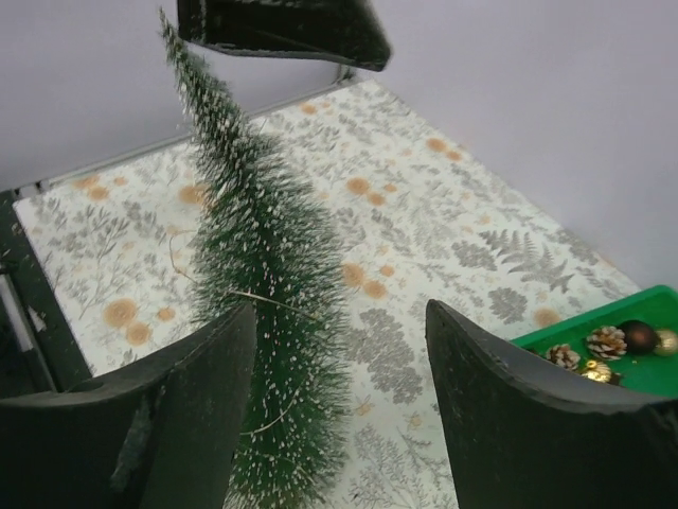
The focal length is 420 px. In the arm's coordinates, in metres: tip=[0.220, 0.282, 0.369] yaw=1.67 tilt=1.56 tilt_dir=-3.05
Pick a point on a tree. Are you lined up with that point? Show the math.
Tree: pixel (270, 308)
Spot straight below the gripper: (309, 496)
Gap right in the image: about -0.031 m
Gap up in the image: about 0.042 m
Image right, in the arm's axes = (cos(yaw), sin(yaw)) = (cos(1.67), sin(1.67)) = (-0.099, 0.995)
Image up, in the arm's axes = (-sin(yaw), cos(yaw)) = (-0.995, -0.099)
Move = gap right * image right + gap up * image up = -0.031 * (-0.099, 0.995) + 0.042 * (-0.995, -0.099) = (-0.039, -0.035) m
Goal = tip + move = (0.220, 0.282) + (-0.039, -0.035) = (0.181, 0.247) m
Distance to move = sqrt((-0.039)^2 + (-0.035)^2) = 0.052 m
Lined up (within 0.02 m)? 0.052 >= 0.02, so no
